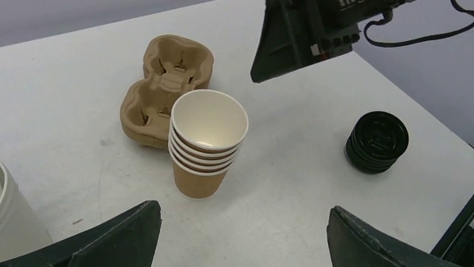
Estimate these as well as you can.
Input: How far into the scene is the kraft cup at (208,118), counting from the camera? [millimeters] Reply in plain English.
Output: In this image, the depth of the kraft cup at (208,118) is roughly 404 mm.
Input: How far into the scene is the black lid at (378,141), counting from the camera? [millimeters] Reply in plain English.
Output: In this image, the depth of the black lid at (378,141) is roughly 547 mm.
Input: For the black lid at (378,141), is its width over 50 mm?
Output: yes
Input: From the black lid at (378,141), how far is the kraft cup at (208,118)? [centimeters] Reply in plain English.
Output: A string stretched from the black lid at (378,141) to the kraft cup at (208,118) would measure 30.4 cm.
